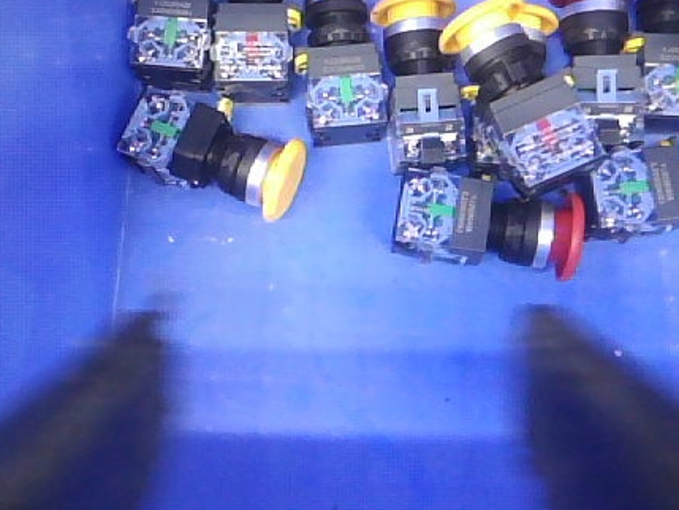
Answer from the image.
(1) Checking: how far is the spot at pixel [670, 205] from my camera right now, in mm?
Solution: Approximately 322mm.
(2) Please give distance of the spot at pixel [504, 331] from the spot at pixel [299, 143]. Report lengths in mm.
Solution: My estimate is 119mm.
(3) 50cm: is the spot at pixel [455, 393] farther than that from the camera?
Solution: No.
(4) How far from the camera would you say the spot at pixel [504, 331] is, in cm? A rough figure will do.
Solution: 34cm, roughly.
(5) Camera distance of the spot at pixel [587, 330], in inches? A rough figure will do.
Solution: I'd say 13in.
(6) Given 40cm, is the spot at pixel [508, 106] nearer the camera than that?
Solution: Yes.
